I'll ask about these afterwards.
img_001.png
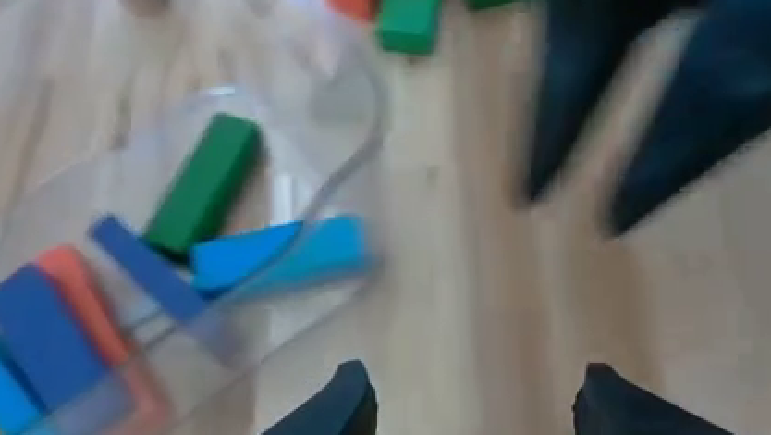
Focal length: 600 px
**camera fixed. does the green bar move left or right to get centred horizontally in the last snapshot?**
right

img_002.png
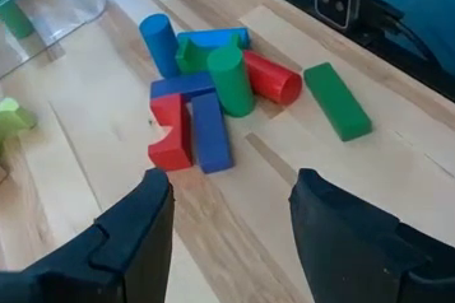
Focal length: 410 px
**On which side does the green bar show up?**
right

